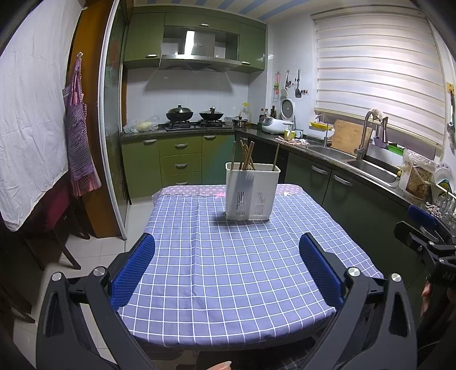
### The blue checked cloth at (221,284) stays put while the white utensil holder at (250,190) is moved to it. Is that move closer to the camera or farther from the camera?
closer

### Does the white utensil holder at (250,190) have a width smaller than 4 in? Return a boolean.
False

### If someone slid the white utensil holder at (250,190) over to the blue checked cloth at (221,284), would it travel up or down in the frame?
down

